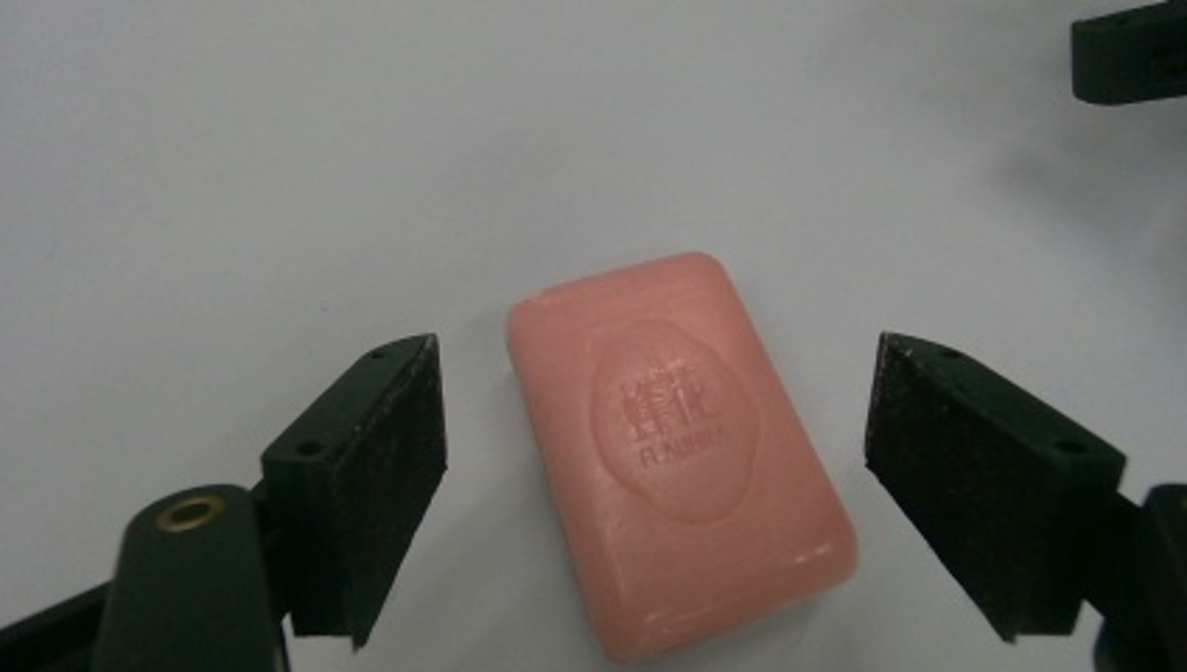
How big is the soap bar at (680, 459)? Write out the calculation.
True size ≈ 7.4 cm
Opposite edges: (614, 272), (738, 623)
Size in the image = √((738 − 614)² + (623 − 272)²) = 372 px
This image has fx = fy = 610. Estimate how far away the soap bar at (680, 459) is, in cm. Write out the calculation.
Depth = focal length × true size ÷ size in the image = 610 × 7.4 ÷ 372 = 12.1 cm
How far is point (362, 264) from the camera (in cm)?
16.8
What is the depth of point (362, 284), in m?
0.165
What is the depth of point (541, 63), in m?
0.206
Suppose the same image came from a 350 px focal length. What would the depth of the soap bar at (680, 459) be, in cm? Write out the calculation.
Depth = focal length × true size ÷ size in the image = 350 × 7.4 ÷ 372 = 7.0 cm
